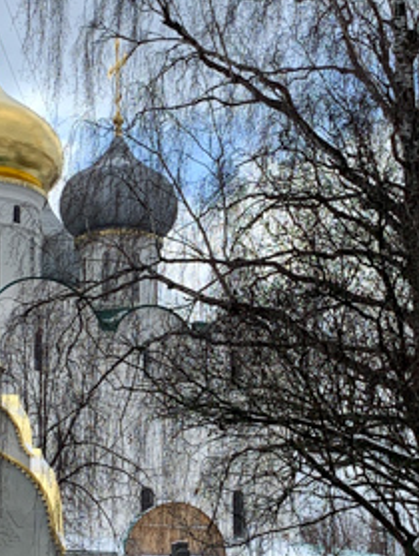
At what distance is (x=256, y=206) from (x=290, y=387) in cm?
211

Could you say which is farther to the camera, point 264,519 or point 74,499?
point 74,499

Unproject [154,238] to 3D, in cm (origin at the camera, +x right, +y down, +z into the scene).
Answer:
(-38, -27, 885)

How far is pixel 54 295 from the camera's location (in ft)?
31.0

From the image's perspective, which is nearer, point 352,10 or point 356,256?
point 356,256

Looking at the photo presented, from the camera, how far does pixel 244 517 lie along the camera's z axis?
9.56 metres

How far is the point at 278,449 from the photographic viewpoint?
6.58 metres

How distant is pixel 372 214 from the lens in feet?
24.1

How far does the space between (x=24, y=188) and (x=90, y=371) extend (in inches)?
1445

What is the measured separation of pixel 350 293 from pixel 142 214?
253 cm

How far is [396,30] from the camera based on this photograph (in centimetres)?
865

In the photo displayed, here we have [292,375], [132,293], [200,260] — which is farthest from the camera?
[132,293]

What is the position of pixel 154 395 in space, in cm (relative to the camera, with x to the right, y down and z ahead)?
(-31, 66, 709)

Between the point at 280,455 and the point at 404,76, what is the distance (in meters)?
2.74

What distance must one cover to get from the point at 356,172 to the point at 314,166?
29 centimetres

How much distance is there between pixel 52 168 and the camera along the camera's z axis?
149 ft

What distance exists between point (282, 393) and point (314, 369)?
1.25 ft

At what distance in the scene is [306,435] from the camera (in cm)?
577

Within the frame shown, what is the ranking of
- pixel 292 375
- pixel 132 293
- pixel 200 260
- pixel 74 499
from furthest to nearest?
pixel 74 499 > pixel 132 293 > pixel 200 260 > pixel 292 375

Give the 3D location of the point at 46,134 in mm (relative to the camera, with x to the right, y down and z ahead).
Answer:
(-5783, -5090, 45531)

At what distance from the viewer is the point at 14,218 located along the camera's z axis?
43689mm

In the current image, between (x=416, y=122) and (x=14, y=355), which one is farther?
(x=14, y=355)

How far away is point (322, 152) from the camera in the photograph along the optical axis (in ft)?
24.9
